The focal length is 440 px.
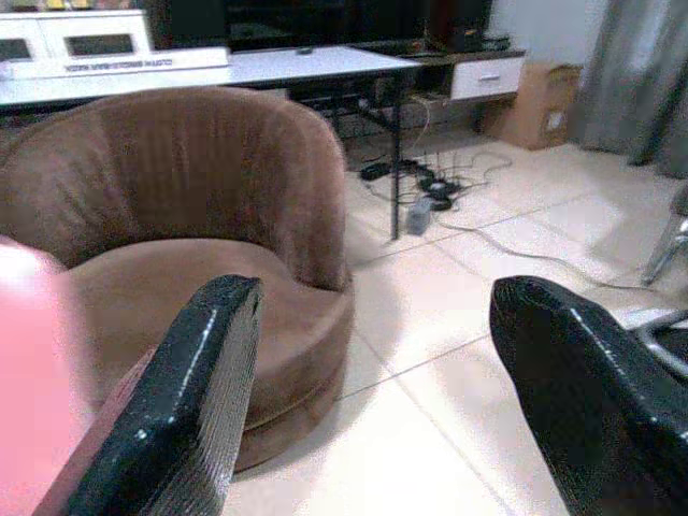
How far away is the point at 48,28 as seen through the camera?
1.588 metres

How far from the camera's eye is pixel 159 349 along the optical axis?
0.224ft

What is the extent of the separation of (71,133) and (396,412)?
3.424ft

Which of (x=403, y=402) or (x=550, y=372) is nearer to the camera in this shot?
(x=550, y=372)

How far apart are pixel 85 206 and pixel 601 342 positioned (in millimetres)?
1182

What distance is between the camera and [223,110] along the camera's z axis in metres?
1.075

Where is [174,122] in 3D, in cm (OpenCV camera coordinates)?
(-41.3, -32.9, 108.2)

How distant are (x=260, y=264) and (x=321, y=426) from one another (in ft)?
1.395

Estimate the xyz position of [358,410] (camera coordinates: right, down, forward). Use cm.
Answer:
(4.5, 39.7, 111.0)

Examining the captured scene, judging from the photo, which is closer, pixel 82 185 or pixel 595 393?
pixel 595 393

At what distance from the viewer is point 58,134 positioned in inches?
40.52

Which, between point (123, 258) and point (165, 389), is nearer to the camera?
point (165, 389)

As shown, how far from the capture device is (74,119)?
1.058 m

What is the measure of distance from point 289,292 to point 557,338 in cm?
87.5

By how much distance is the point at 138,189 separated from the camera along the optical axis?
108.9 centimetres

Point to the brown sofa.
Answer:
[184, 214]

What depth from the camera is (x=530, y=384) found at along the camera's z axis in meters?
0.089

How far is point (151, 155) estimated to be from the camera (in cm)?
107.9
